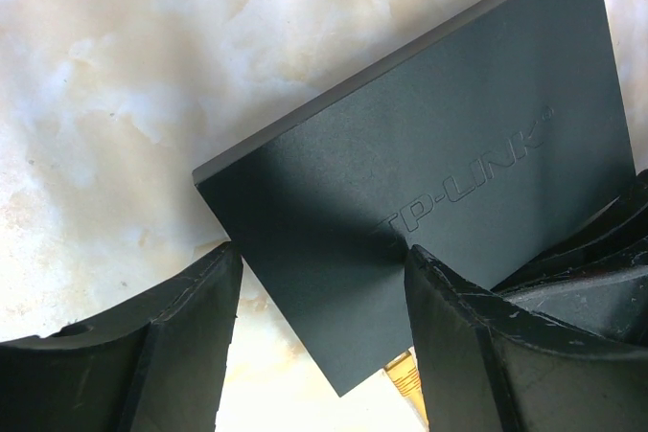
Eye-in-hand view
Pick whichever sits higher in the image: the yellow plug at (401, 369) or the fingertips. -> The fingertips
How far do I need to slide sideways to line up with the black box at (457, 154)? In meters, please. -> Right by 0.049 meters
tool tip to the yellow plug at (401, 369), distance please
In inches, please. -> 2.8 inches
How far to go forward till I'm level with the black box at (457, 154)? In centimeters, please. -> 2.7 centimeters
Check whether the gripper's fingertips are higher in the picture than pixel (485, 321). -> Yes
